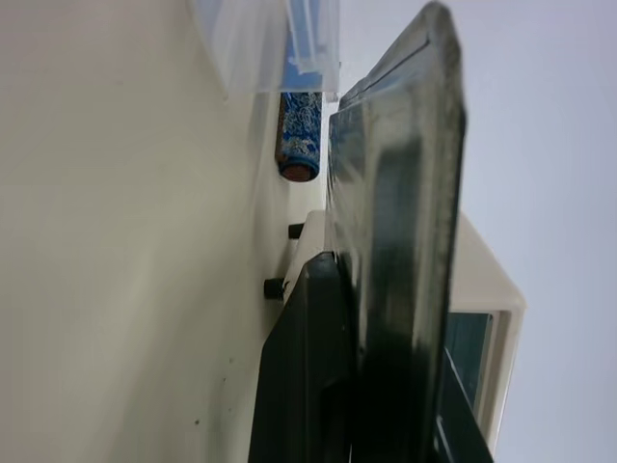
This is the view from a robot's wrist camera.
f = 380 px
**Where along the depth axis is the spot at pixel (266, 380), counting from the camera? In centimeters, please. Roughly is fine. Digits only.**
6

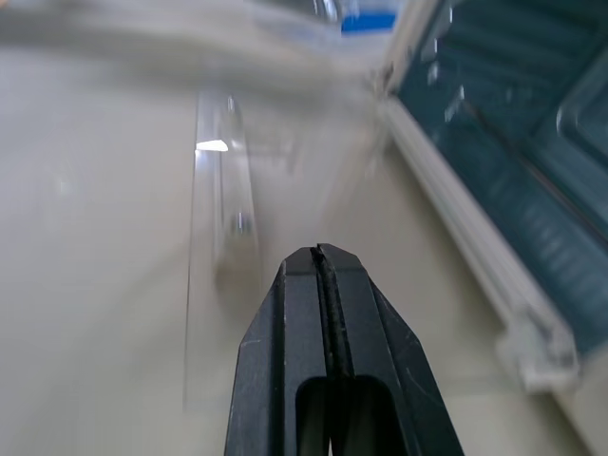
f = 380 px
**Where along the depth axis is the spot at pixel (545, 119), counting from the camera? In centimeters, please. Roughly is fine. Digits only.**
35

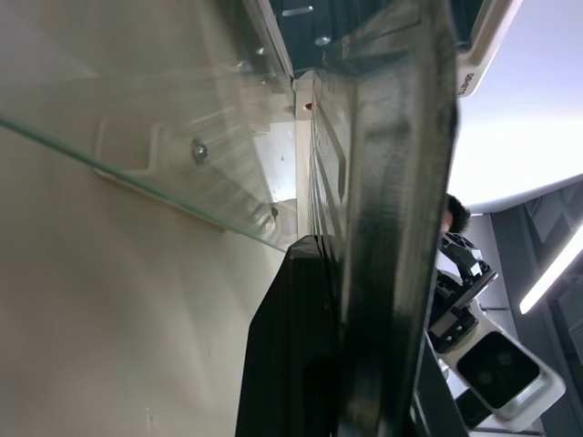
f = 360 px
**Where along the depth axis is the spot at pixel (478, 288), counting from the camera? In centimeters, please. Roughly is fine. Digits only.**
24

